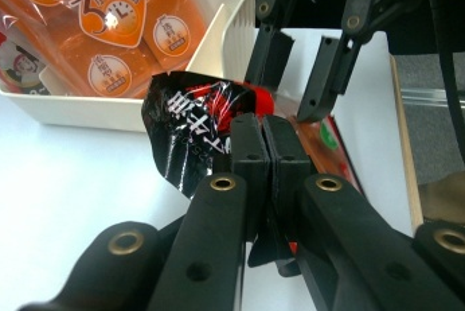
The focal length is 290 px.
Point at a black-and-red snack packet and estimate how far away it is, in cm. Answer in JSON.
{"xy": [194, 101], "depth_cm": 11.6}
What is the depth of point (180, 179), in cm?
11.8
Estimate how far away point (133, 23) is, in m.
0.249
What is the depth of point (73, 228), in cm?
22.8
